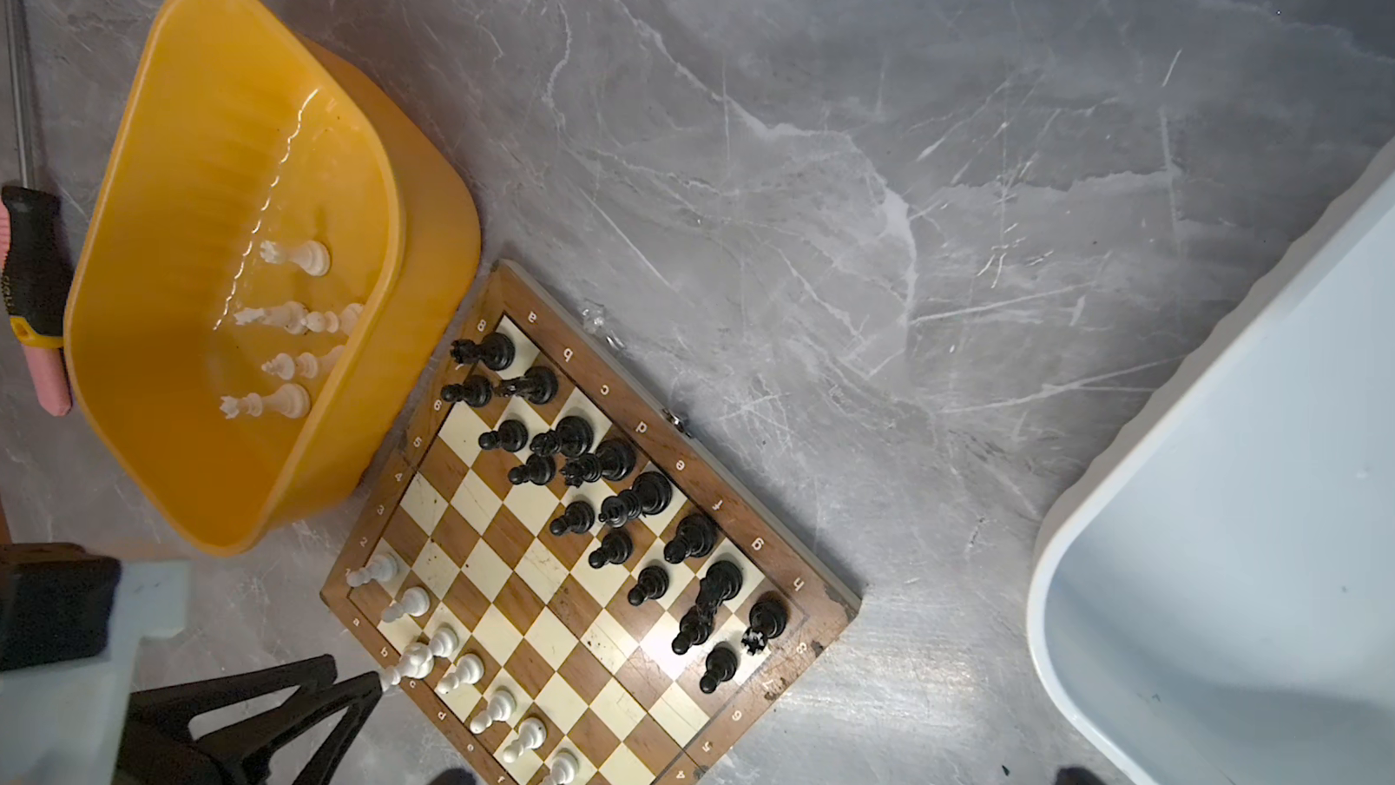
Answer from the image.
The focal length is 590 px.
How much is the width of the board?
The real-world width of the board is close to 23.8 centimetres.
what is distance of the yellow tub at pixel (263,146) to the camera
The depth at the yellow tub at pixel (263,146) is 32.2 centimetres.
Which is farther out, the white tub at pixel (1322,623) or the board?
In this photo, of the white tub at pixel (1322,623) and the board, the more distant one is the board.
